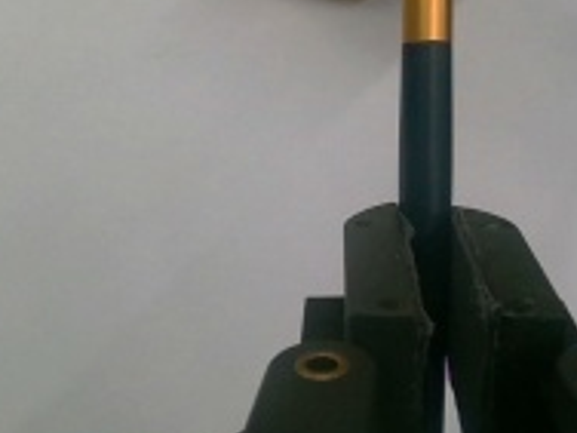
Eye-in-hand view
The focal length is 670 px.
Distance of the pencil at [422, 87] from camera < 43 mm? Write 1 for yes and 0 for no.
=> 0
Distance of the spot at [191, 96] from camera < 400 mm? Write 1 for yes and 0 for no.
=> 1
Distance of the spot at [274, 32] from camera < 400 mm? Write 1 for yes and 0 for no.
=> 1
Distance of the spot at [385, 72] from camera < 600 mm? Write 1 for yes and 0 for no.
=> 1
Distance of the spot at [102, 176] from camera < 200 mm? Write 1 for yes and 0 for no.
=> 0
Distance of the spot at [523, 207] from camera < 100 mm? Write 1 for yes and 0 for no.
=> 0
